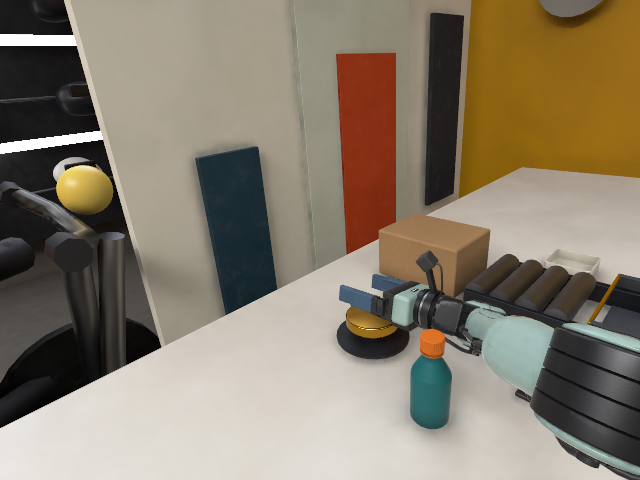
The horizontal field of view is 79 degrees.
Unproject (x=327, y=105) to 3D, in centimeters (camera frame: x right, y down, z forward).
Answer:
(2.6, -46.5, 133.3)

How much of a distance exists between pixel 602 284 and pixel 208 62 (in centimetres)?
106.8

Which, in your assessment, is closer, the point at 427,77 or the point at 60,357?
the point at 60,357

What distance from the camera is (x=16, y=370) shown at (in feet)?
4.001

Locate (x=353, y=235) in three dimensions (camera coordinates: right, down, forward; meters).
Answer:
(0.137, -0.018, 1.578)

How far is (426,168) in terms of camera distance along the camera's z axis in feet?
6.162

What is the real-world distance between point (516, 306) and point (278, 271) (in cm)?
82.8

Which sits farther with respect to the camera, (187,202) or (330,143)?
(330,143)

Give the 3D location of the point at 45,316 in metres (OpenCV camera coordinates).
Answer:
(-1.772, 0.494, 2.489)

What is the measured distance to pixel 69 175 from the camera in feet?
3.419

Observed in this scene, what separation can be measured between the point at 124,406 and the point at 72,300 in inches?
20.64

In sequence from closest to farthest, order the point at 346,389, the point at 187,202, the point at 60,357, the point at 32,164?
the point at 346,389, the point at 187,202, the point at 60,357, the point at 32,164

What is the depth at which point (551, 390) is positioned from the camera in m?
0.289

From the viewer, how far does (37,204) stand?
1.212m

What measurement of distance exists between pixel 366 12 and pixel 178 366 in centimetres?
129.6

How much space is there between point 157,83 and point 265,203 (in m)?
0.449

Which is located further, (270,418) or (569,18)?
(569,18)

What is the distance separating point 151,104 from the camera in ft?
3.135

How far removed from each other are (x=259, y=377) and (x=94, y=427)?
10.20 inches

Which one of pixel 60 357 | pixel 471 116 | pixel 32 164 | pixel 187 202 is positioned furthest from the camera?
pixel 32 164

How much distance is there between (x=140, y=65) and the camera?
91.9 cm

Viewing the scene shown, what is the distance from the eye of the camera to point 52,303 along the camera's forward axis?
2643 mm

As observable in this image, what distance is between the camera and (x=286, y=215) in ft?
4.406
